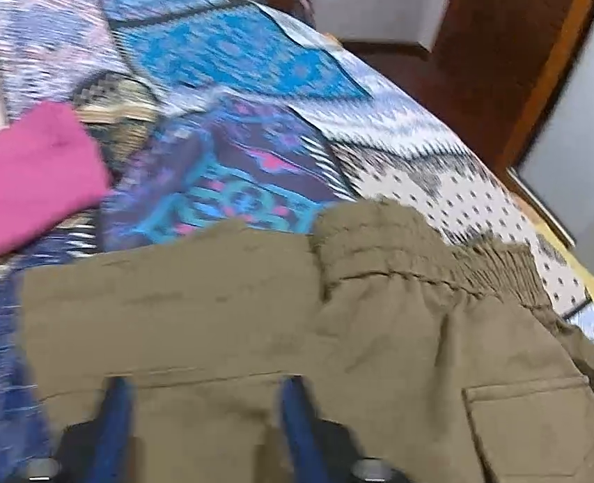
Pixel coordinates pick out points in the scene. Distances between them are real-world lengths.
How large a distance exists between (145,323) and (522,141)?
153.2cm

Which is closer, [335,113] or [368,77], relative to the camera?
[335,113]

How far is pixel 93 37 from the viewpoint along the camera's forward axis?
484mm

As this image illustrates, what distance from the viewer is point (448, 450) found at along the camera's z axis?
0.148 meters

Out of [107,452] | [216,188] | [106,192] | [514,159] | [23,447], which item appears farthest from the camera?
[514,159]

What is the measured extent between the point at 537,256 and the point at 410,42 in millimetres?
2316

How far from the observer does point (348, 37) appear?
202.7 cm

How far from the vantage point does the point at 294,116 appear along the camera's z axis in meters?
0.366

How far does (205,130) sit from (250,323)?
0.567 ft

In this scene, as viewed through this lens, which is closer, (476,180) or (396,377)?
(396,377)

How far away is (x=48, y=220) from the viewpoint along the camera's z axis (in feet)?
1.003

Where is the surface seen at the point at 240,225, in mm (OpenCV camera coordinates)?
(-29, -8, 223)

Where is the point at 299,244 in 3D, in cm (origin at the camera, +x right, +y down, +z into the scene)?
(0.2, 0.2, 22.4)

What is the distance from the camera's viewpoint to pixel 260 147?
316 millimetres

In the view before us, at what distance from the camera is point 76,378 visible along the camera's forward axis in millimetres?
145

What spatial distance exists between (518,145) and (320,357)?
1.495m

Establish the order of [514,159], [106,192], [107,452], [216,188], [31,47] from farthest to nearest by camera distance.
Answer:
[514,159]
[31,47]
[106,192]
[216,188]
[107,452]

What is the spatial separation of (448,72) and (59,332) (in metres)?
2.487

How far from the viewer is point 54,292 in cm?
17.8

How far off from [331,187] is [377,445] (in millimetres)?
201

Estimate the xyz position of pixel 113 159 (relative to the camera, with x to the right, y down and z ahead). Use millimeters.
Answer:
(-158, -75, 350)

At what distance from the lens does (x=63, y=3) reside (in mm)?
497

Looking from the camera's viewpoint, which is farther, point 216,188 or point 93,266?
point 216,188
